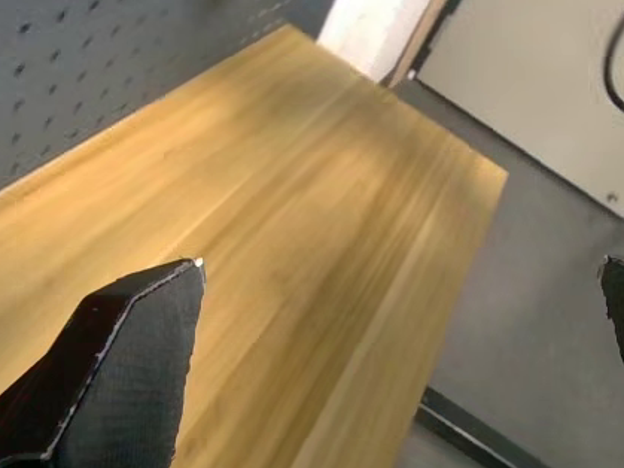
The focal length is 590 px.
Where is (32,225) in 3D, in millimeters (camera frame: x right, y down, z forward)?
(-165, -5, 355)

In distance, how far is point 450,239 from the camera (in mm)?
513

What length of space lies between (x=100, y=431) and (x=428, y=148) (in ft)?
1.846

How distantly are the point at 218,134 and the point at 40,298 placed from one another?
199mm

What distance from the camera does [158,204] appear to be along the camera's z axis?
0.402 metres

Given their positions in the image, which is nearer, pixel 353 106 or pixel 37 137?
pixel 37 137

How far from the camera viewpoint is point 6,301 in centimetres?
32.1

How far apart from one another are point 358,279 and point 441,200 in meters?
0.157

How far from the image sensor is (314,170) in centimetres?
49.5

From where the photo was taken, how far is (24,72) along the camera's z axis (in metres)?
0.316

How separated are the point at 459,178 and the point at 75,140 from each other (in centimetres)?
36.2

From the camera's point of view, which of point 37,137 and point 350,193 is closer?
point 37,137

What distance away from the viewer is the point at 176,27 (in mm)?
424

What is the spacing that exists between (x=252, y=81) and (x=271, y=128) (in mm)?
64

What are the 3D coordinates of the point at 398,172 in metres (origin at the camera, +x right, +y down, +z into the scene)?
(0.081, -0.058, 0.547)

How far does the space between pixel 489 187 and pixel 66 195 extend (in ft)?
1.334

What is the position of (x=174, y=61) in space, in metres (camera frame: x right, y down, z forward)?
(-0.106, -0.133, 0.455)

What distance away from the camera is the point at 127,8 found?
358mm

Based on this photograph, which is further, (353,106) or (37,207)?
(353,106)

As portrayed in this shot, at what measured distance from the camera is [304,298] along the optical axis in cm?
40.3

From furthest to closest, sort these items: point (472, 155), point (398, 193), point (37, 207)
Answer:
point (472, 155)
point (398, 193)
point (37, 207)

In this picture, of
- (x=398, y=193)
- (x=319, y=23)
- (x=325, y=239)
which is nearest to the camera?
(x=325, y=239)

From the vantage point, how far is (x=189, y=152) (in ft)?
1.461
